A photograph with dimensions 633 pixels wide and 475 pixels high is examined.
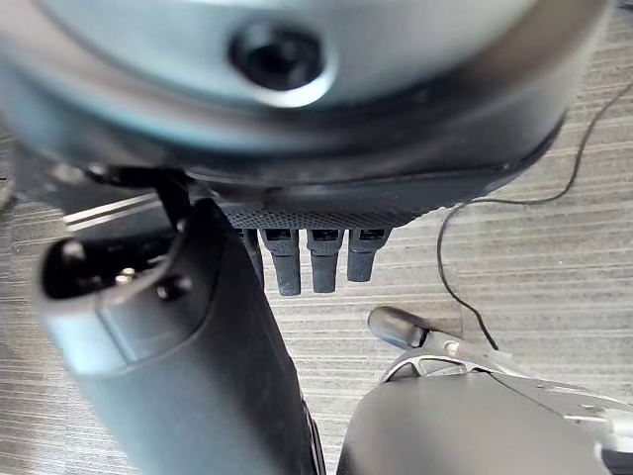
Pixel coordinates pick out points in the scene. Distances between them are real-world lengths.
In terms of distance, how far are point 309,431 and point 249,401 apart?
0.131ft

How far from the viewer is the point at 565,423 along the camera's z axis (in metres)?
0.111

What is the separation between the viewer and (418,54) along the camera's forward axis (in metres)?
0.045

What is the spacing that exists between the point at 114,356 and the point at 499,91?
0.076 metres

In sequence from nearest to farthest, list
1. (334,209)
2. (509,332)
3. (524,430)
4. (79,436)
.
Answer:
(334,209) < (524,430) < (509,332) < (79,436)

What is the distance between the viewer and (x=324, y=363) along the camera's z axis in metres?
0.654

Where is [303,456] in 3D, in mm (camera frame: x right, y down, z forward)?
(-3, 55, 78)

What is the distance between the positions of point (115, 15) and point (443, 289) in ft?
2.094

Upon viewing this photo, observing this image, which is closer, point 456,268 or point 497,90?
point 497,90

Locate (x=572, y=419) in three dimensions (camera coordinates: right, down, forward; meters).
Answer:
(0.113, 0.075, 0.128)

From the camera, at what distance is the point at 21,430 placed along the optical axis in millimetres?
903

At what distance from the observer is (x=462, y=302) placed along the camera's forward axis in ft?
1.924

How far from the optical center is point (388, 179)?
6.2 cm

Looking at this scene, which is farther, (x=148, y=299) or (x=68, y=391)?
(x=68, y=391)

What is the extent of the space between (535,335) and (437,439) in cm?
61.1

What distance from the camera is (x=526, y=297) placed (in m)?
0.573

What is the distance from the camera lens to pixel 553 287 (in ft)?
1.842

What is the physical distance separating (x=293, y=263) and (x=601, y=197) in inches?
26.50

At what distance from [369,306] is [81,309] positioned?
2.045 ft

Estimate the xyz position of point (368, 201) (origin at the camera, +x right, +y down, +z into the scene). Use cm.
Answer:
(1.2, -1.1, 6.9)

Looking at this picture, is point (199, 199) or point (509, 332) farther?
point (509, 332)

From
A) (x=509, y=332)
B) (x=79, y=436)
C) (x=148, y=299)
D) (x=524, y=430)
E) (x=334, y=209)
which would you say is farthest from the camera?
(x=79, y=436)

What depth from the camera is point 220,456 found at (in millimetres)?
59
